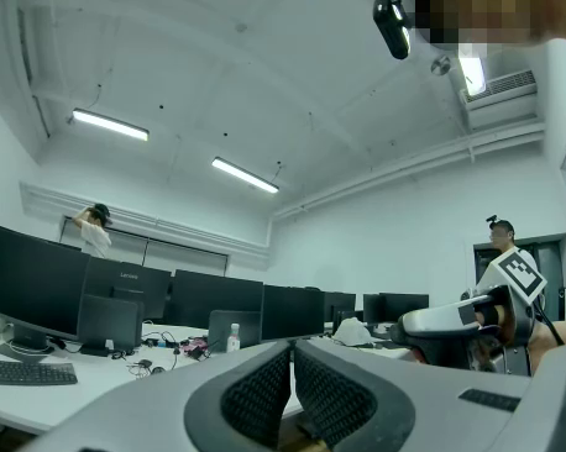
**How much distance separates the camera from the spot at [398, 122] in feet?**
7.1 feet.

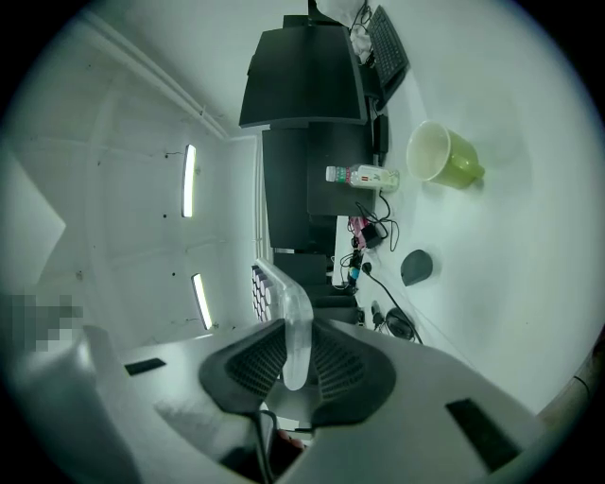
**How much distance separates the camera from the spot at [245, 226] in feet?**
9.8 feet.

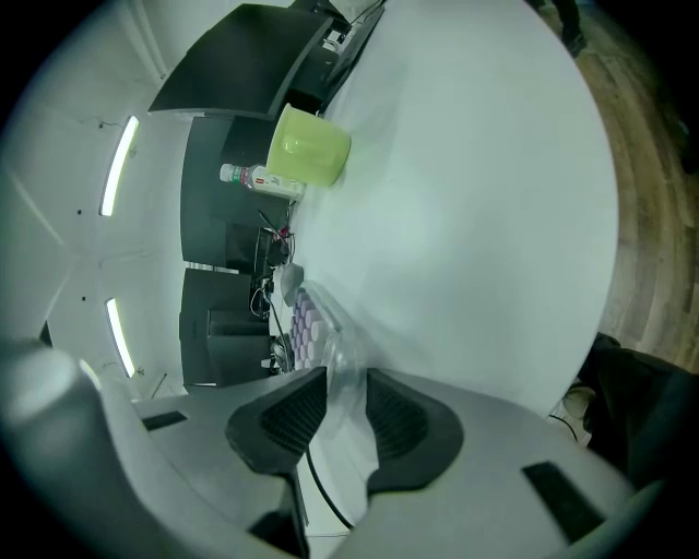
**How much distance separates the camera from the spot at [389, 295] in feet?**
0.3 feet.

